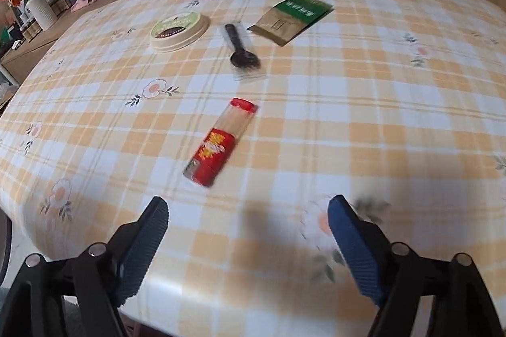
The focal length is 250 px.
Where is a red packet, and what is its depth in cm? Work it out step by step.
Position in the image: (219, 142)
Endpoints: (207, 132), (234, 149)
Span in the image = √((234 - 207)² + (149 - 132)²) = 32 px
Physical span ≈ 2.6 cm
Depth = focal length × physical span / span in the image = 250 × 2.6 / 32 = 20.3 cm
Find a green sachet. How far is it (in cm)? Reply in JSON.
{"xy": [291, 17], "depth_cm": 28.3}
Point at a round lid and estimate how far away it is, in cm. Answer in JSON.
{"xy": [179, 31], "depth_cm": 30.1}
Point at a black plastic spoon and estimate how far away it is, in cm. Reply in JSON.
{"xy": [243, 51], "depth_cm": 27.1}
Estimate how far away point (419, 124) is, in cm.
18.1
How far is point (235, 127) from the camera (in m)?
0.209
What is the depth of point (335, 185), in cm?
16.9
